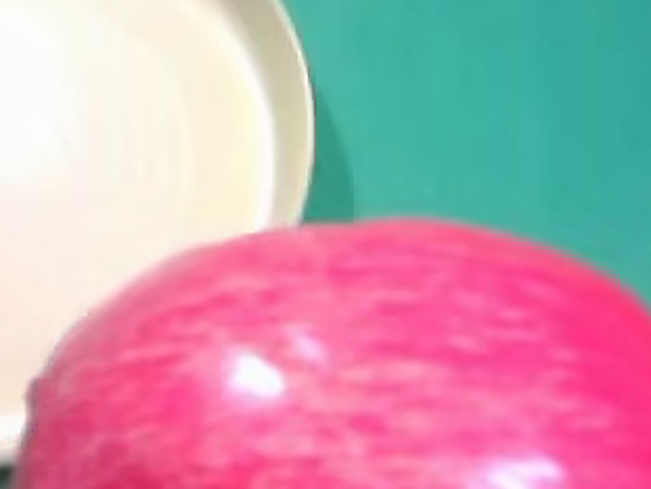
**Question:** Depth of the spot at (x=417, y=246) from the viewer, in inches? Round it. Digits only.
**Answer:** 4

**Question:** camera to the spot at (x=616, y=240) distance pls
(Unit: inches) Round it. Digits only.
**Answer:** 10

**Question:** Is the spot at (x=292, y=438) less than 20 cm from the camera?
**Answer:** Yes.

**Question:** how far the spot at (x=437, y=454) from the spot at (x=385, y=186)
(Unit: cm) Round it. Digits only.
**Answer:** 18

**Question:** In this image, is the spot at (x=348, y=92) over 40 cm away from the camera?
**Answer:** No.

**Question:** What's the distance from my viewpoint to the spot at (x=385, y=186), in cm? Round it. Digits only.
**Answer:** 26

